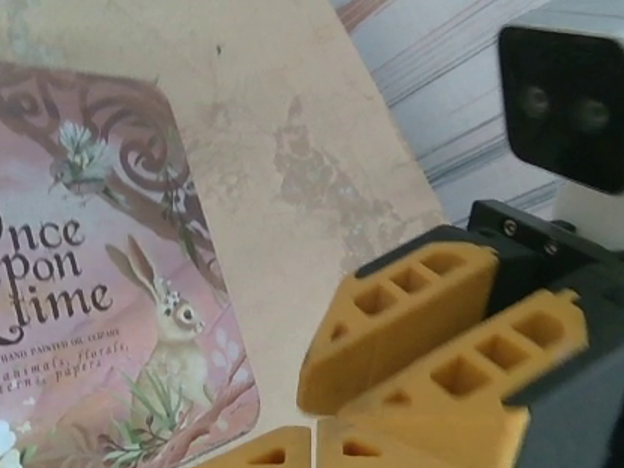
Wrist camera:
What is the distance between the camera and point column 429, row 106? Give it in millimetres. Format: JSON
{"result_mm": 707}
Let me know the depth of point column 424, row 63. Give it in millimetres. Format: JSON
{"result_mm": 694}
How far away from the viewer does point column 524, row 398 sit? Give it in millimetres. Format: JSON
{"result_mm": 114}
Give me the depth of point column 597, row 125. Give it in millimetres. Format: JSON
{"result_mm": 140}
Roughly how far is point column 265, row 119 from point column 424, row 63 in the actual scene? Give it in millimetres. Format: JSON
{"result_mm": 282}
